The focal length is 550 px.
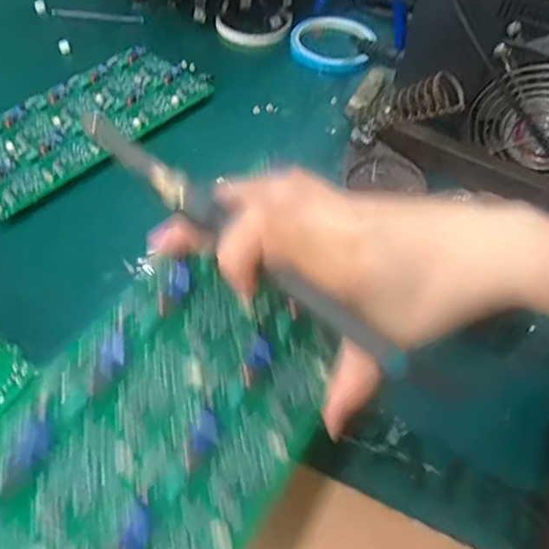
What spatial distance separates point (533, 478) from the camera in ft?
1.076

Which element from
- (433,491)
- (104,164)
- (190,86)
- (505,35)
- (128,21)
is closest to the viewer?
(433,491)

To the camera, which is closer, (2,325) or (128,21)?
(2,325)

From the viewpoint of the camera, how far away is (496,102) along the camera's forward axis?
1.366 feet

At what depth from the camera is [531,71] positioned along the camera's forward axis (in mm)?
389

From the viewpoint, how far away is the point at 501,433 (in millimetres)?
340

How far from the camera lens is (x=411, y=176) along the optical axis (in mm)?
453

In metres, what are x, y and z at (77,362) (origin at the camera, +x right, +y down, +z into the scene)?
(-0.081, 0.036, 0.227)

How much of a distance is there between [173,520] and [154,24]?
1.711 ft

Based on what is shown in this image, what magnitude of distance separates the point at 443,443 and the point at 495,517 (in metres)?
0.048

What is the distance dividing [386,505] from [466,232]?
16.6cm

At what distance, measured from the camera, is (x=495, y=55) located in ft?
1.275

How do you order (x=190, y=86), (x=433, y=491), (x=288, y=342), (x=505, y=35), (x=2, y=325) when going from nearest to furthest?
(x=288, y=342), (x=433, y=491), (x=2, y=325), (x=505, y=35), (x=190, y=86)

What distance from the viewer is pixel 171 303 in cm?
25.4

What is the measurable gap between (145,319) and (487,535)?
22.6 centimetres

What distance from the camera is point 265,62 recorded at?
547 mm

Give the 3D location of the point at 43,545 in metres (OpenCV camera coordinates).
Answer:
(-0.083, 0.097, 0.197)

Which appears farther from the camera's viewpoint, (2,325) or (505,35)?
(505,35)

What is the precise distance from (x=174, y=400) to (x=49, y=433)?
0.169 feet

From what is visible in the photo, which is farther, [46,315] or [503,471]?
[46,315]

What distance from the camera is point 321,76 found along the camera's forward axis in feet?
1.781

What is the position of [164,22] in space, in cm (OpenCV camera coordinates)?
(-11.8, -26.8, 58.3)
